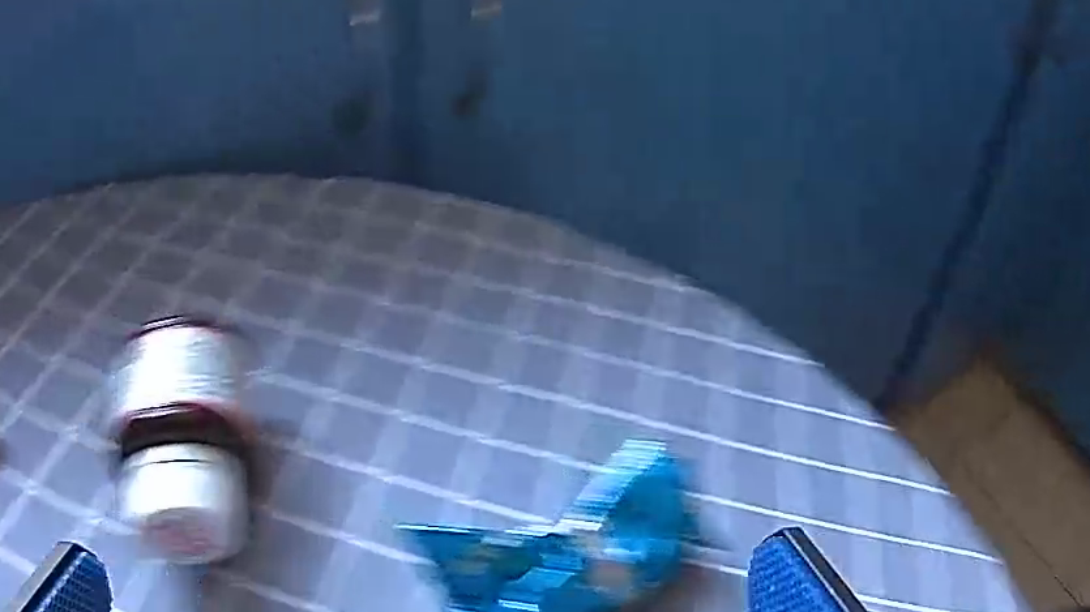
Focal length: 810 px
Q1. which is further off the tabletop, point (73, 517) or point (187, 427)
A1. point (187, 427)

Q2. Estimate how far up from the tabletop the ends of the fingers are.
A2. roughly 9.0 centimetres

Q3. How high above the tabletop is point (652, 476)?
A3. roughly 3.2 centimetres

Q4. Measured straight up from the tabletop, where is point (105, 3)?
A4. roughly 9.1 centimetres

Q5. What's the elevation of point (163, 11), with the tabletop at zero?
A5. roughly 8.1 centimetres

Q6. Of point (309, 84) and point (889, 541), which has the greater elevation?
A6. point (309, 84)

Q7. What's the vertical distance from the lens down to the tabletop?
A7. roughly 20.3 centimetres

